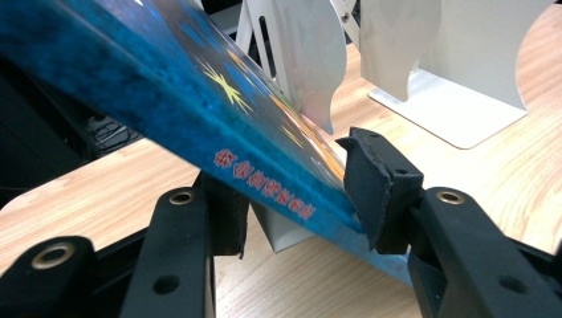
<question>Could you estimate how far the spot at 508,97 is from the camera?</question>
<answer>28.7 cm</answer>
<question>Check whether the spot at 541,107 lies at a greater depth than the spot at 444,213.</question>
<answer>Yes</answer>
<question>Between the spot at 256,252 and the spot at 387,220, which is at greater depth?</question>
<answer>The spot at 256,252</answer>
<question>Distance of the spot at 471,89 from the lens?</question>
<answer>31.9 cm</answer>
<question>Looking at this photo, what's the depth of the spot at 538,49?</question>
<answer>35.3 cm</answer>
